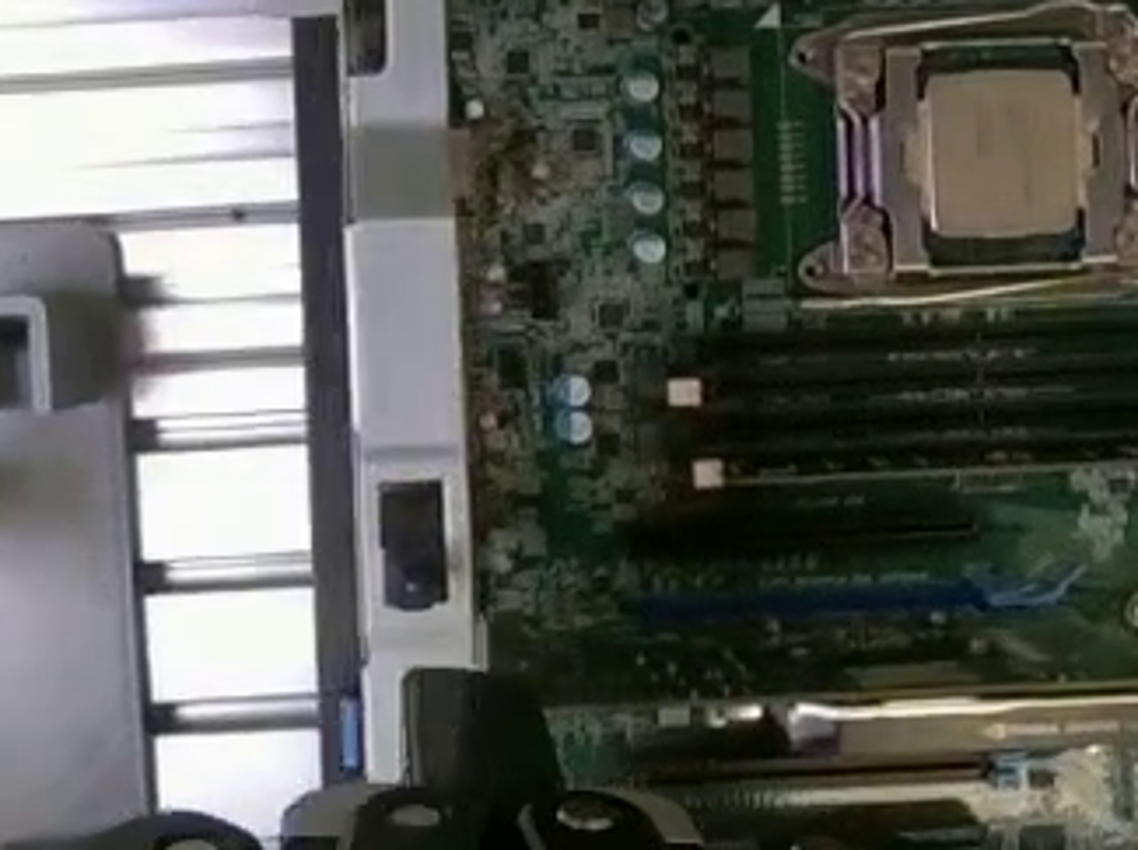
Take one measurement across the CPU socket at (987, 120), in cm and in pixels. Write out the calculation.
Physical span ≈ 7.4 cm
Edge pixels: (984, 11), (993, 297)
Span in the image = √((993 − 984)² + (297 − 11)²) = 286 px
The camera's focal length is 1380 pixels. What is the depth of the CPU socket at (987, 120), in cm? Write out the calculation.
Depth = focal length × physical span ÷ span in the image = 1380 × 7.4 ÷ 286 = 35.7 cm
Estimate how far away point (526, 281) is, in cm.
35.6
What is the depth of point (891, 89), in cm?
35.3
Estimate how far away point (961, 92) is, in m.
0.35
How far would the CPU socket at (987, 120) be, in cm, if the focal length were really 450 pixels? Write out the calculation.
Depth = focal length × physical span ÷ span in the image = 450 × 7.4 ÷ 286 = 11.6 cm
